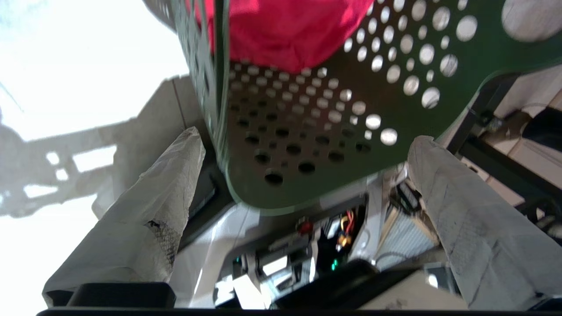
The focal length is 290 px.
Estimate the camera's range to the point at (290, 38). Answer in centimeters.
34 centimeters
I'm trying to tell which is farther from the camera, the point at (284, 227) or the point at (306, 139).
The point at (284, 227)
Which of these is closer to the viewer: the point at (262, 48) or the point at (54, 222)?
The point at (262, 48)
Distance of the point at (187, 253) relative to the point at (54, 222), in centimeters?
35 centimeters
